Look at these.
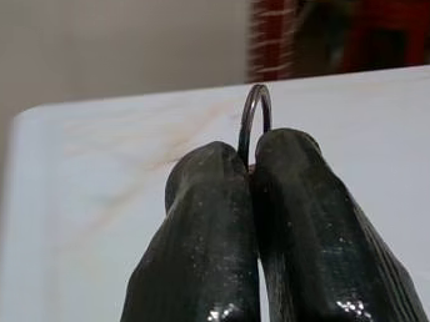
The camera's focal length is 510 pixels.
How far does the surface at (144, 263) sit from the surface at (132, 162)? 30.6 centimeters
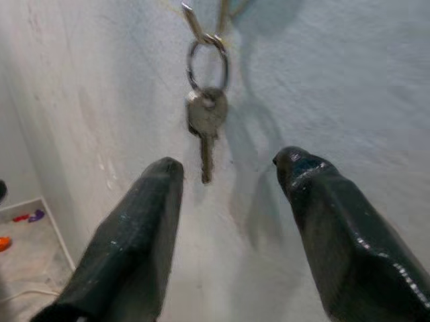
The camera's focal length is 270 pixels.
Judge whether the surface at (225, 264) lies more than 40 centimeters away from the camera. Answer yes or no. No
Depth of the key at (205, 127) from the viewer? 12.6 centimeters
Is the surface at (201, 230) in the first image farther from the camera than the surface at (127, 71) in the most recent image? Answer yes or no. No
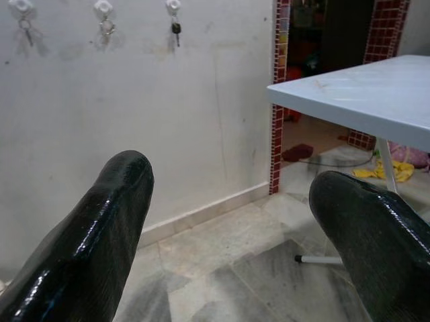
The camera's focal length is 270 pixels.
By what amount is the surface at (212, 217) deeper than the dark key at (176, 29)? 41.4 centimeters
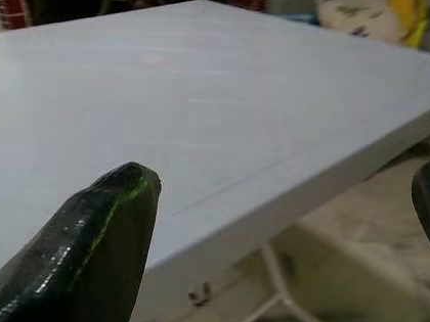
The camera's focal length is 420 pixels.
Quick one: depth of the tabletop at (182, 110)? 47.3 centimeters
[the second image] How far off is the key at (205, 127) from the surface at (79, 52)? 20.8 centimeters
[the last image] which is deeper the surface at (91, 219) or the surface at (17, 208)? The surface at (17, 208)
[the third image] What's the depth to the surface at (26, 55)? 80.3 centimeters
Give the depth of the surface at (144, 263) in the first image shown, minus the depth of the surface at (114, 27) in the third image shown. -81.1 centimeters
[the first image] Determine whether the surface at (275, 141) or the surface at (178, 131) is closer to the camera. The surface at (275, 141)
